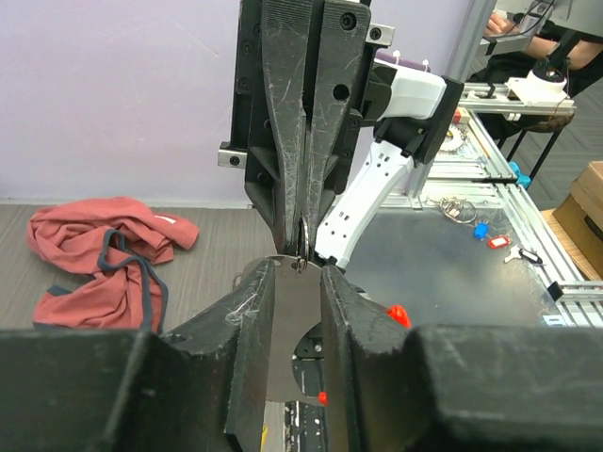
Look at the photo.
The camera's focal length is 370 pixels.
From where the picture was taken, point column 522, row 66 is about 126 centimeters away.
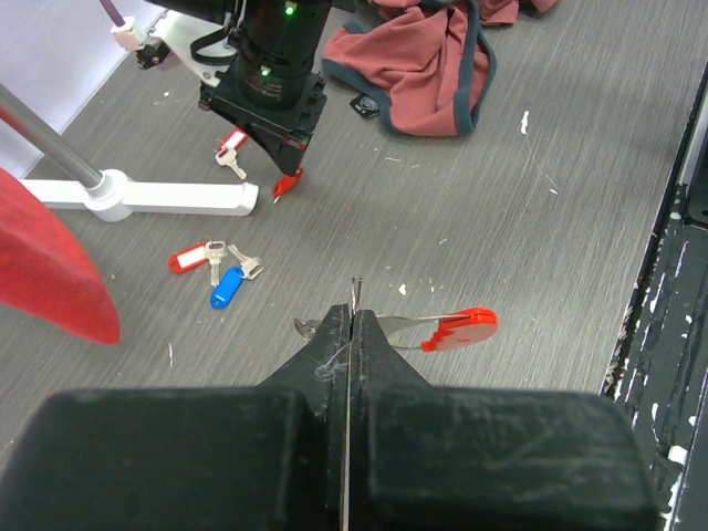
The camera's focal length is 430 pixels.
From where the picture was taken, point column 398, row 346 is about 40 centimeters away.
